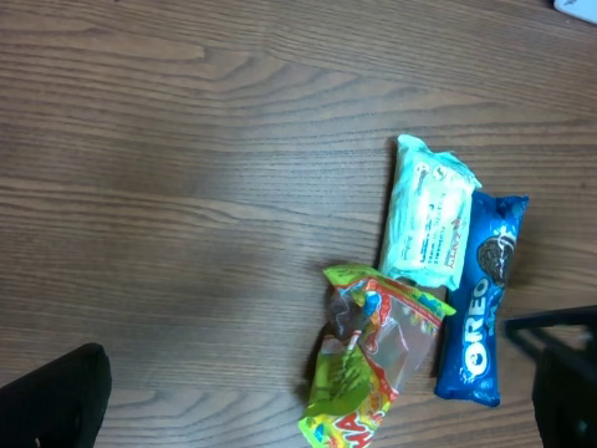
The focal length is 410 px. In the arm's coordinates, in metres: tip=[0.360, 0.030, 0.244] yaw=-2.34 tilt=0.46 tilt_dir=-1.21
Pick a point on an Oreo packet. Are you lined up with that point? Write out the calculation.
Oreo packet: at (468, 365)
Going straight down, the gripper lands at: (253, 253)
Offset right in the image ≈ 0.184 m
Offset up in the image ≈ -0.098 m
Image right, in the arm's axes = (cos(yaw), sin(yaw)) = (cos(-2.34), sin(-2.34)) = (-0.696, -0.718)
Image up, in the arm's axes = (-sin(yaw), cos(yaw)) = (0.718, -0.696)
Move = offset right * image right + offset up * image up = 0.184 * (-0.696, -0.718) + (-0.098) * (0.718, -0.696) = (-0.198, -0.064) m
New position = tip + move = (0.360, 0.030) + (-0.198, -0.064) = (0.162, -0.034) m
Distance to move = sqrt((-0.198)^2 + (-0.064)^2) = 0.208 m
Lined up (within 0.02 m)? 0.208 >= 0.02, so no
